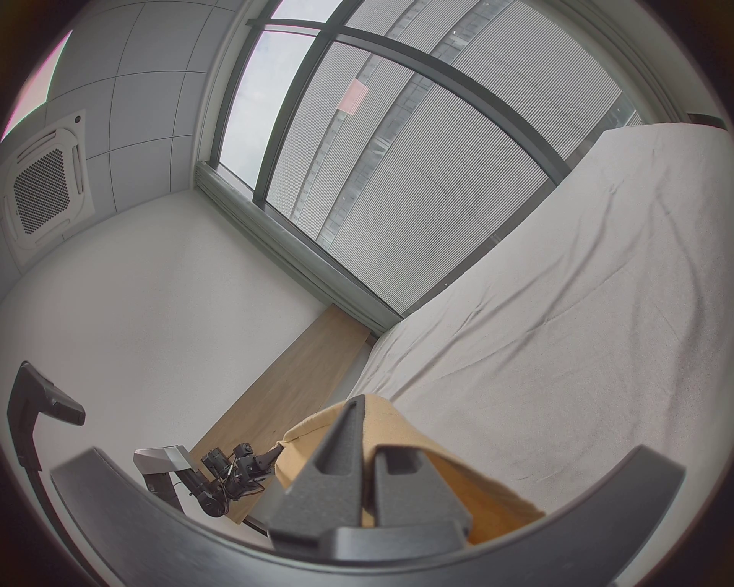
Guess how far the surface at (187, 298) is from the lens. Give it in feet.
3.4 feet.
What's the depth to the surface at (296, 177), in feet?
4.4 feet.
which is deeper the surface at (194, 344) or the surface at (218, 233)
The surface at (218, 233).
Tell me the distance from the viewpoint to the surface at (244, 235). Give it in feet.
5.3 feet.
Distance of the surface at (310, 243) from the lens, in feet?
5.1 feet.
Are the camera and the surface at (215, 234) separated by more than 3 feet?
Yes.
